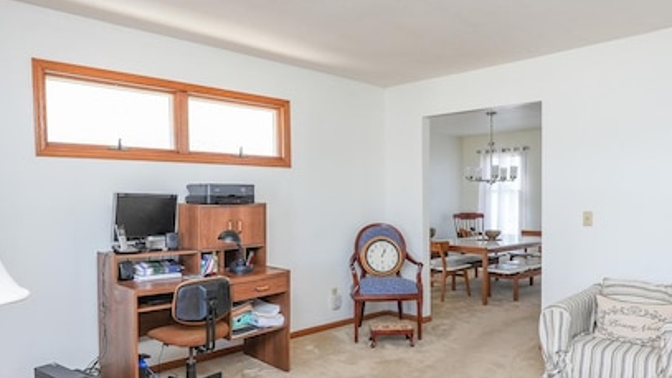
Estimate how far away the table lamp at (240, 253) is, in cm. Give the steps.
Edge pixels: (229, 228), (244, 274)
Real span: about 36.0 cm
Span in the image = sqrt((244 - 229)^2 + (274 - 228)^2) = 48 px
Focal length: about 490 px
Distance = focal length * real span / span in the image = 490 * 36.0 / 48 = 367.5 cm
